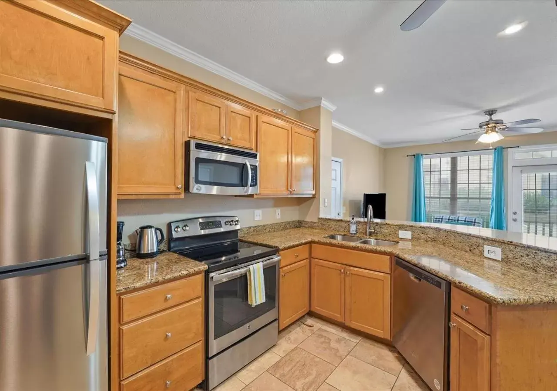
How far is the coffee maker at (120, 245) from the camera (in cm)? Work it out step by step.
Edge pixels: (121, 221), (121, 268)
Actual span ≈ 31.2 cm
Span in pixels = 268 - 221 = 47 px
Focal length ≈ 240 px
Depth = focal length × actual span / span in pixels = 240 × 31.2 / 47 = 159.3 cm
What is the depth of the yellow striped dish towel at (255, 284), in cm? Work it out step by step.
Edge pixels: (255, 263), (257, 305)
Actual span ≈ 33.9 cm
Span in pixels = √((257 - 255)² + (305 - 263)²) = 42 px
Depth = focal length × actual span / span in pixels = 240 × 33.9 / 42 = 193.7 cm
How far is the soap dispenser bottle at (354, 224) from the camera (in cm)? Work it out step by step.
Edge pixels: (353, 214), (353, 234)
Actual span ≈ 24.2 cm
Span in pixels = 234 - 214 = 20 px
Depth = focal length × actual span / span in pixels = 240 × 24.2 / 20 = 290.4 cm
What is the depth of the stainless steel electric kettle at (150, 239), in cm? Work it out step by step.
Edge pixels: (150, 225), (150, 257)
Actual span ≈ 24.0 cm
Span in pixels = 257 - 225 = 32 px
Depth = focal length × actual span / span in pixels = 240 × 24.0 / 32 = 180.0 cm
